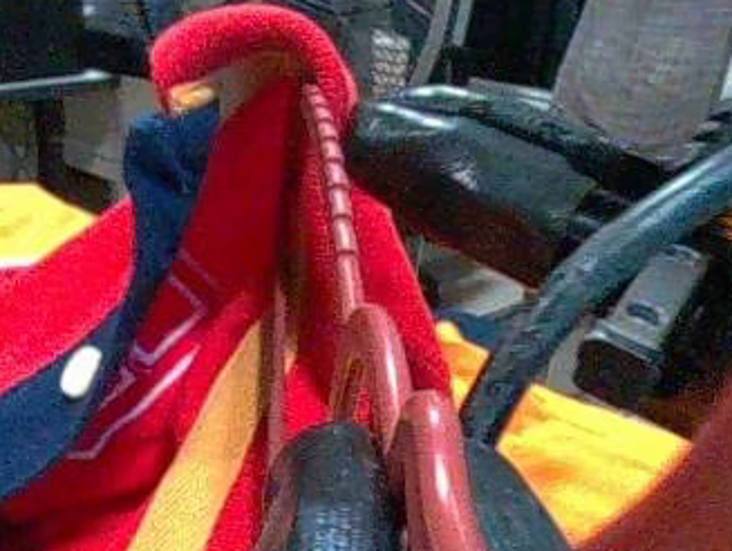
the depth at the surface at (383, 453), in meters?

0.084 meters

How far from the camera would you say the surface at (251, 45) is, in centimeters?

19.2 centimeters

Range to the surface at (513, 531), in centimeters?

6.7 centimeters

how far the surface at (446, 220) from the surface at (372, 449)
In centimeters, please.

10.5 centimeters

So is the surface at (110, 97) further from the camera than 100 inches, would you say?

no

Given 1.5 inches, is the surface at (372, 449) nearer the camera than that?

no

